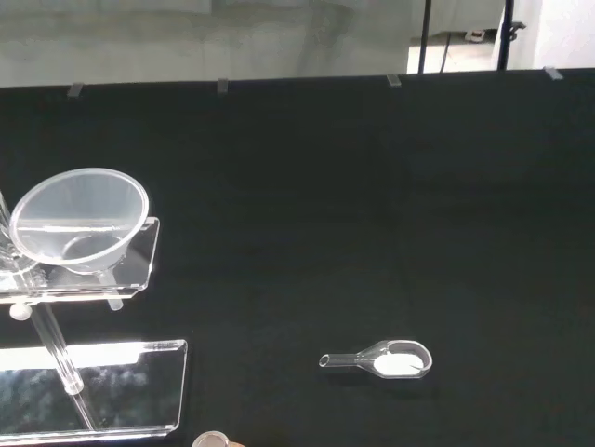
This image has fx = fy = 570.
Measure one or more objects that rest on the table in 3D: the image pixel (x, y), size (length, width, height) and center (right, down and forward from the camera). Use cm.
- clear glass scoop: [396, 358], [10.4, 2.9, 2.2], [7.5, 13.3, 54.2] cm

